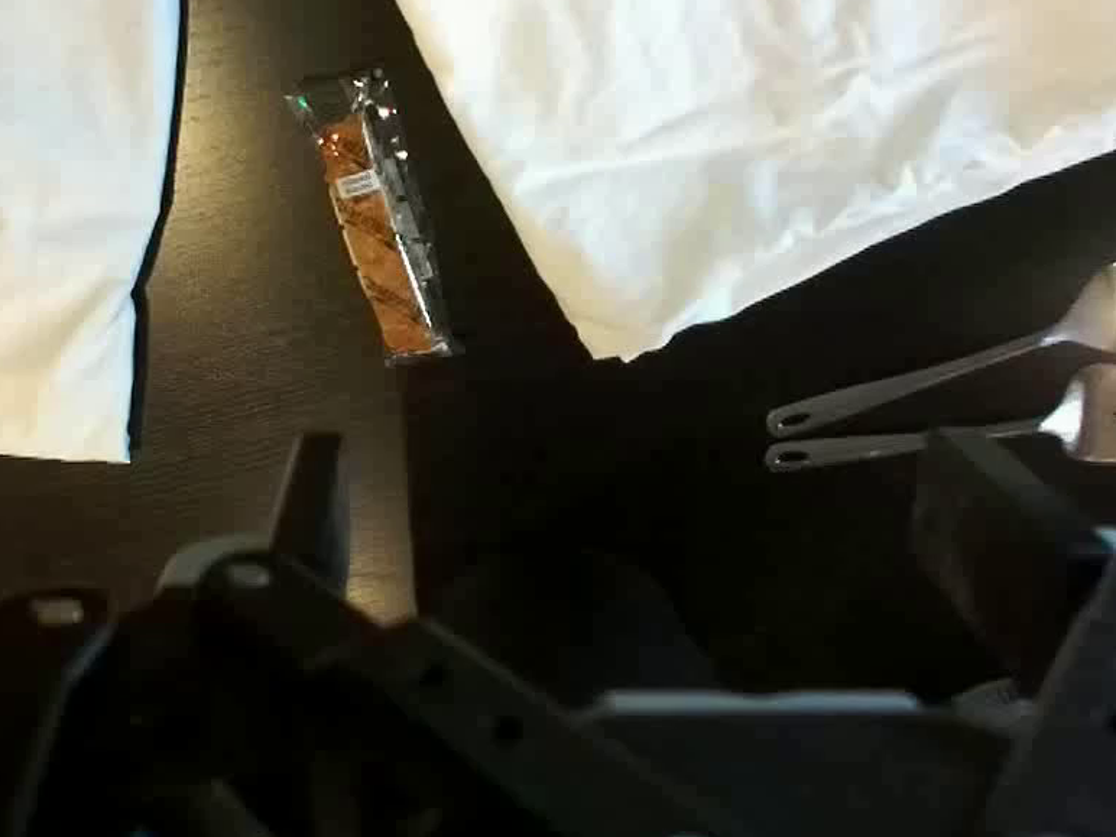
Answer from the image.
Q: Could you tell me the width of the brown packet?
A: 4.3 cm
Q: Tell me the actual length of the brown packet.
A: 15.2 cm
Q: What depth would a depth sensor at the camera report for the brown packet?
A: 53.4 cm
